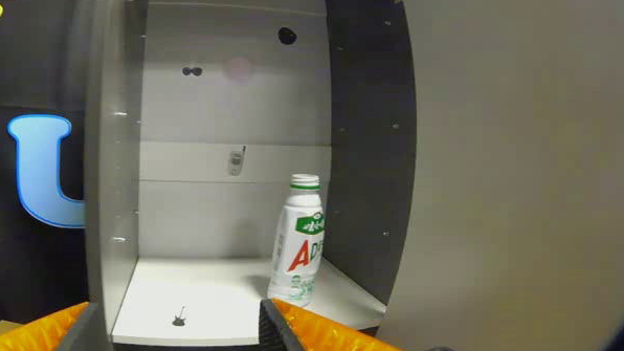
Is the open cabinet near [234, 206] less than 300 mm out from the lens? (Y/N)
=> N
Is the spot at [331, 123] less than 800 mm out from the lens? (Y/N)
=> Y
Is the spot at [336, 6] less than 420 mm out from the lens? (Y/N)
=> N
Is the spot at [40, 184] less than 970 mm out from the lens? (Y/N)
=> Y
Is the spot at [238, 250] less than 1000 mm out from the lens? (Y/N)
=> Y
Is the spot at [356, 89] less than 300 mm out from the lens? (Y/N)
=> N
